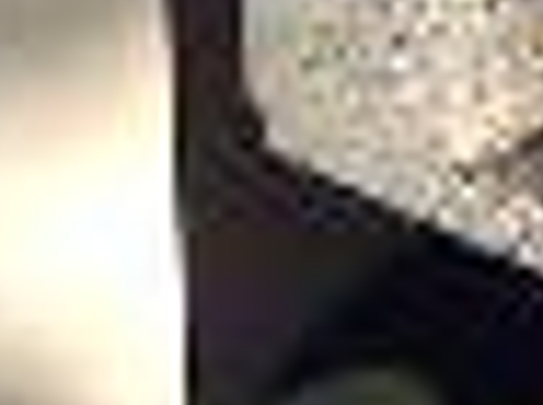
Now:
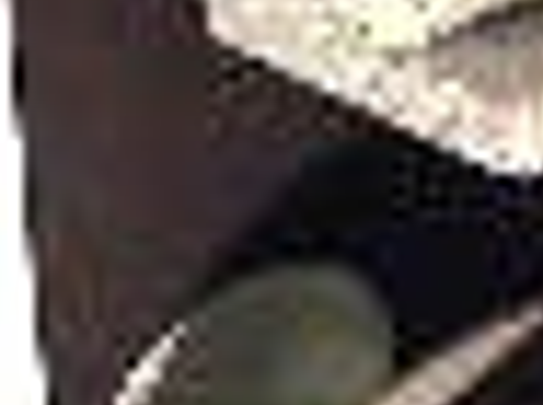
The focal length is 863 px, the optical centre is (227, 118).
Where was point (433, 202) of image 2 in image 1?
[500, 308]
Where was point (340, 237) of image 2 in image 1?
[402, 336]
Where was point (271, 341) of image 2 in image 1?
out of view
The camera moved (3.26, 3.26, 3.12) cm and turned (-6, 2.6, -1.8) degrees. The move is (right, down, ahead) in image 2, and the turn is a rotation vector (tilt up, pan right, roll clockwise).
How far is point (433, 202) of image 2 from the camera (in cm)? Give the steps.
Same point in image 1: (500, 308)
Lens distortion: too large to triangulate
Depth ≈ 165.2 cm
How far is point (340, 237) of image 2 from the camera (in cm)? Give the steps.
Same point in image 1: (402, 336)
Lens distortion: too large to triangulate
Depth ≈ 153.1 cm
